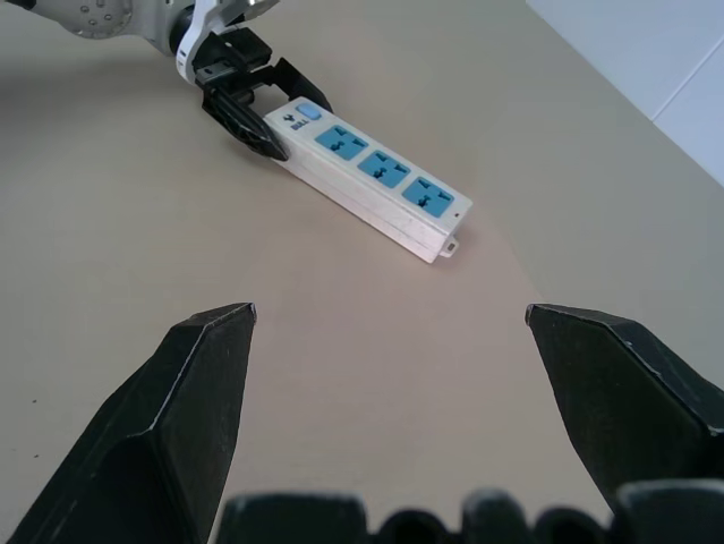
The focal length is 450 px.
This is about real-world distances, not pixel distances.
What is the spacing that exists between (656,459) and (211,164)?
0.346 meters

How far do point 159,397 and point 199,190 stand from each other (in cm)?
29.3

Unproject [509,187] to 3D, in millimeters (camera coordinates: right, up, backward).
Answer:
(150, 86, -456)

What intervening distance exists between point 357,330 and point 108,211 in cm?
18.5

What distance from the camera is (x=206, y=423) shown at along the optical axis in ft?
0.236

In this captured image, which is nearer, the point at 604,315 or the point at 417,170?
the point at 604,315

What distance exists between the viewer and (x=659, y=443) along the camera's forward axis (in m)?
0.064

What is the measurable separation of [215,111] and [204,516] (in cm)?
33.7

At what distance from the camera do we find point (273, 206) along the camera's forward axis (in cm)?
34.3

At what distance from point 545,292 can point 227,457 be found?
1.127ft

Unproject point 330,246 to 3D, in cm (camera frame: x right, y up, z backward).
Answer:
(-2.4, 1.9, -33.7)

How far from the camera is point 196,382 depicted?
6.8 cm

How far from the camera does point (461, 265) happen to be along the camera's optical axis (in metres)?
0.366

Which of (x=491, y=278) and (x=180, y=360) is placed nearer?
(x=180, y=360)

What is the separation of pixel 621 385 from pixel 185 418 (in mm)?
68

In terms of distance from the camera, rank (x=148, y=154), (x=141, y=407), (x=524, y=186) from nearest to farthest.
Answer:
(x=141, y=407) → (x=148, y=154) → (x=524, y=186)

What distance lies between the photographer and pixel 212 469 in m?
0.074

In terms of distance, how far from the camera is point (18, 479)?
0.631 ft

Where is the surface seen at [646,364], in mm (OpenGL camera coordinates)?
(43, -14, -67)

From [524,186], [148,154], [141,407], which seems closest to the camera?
[141,407]

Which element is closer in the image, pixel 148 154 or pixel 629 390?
pixel 629 390

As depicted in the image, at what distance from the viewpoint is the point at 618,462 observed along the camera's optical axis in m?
0.072

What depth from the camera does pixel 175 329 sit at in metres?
0.075
